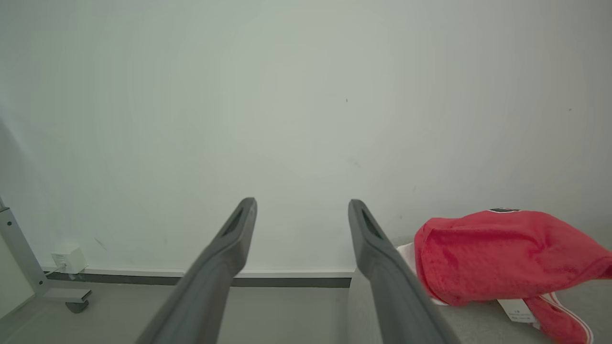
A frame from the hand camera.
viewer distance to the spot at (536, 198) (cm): 62
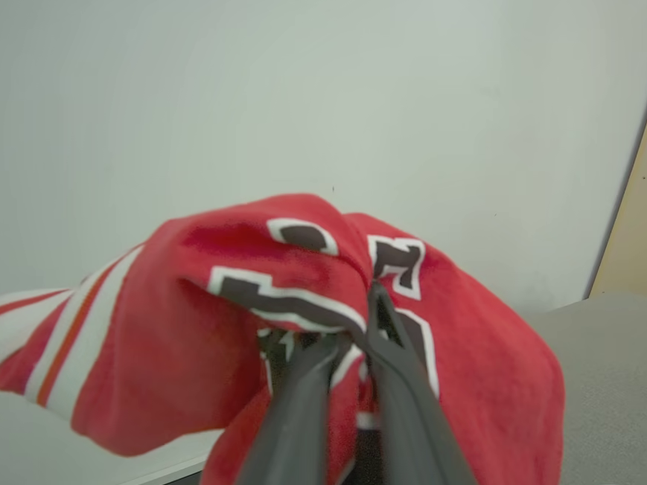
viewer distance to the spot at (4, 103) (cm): 42
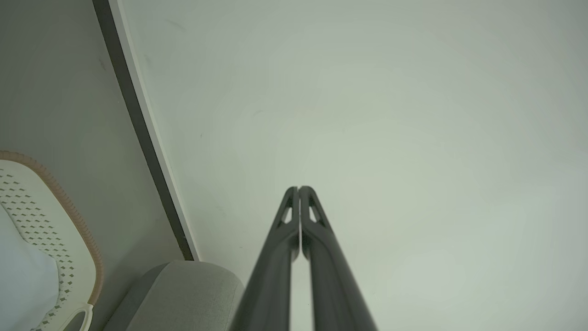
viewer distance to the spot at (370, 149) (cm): 65
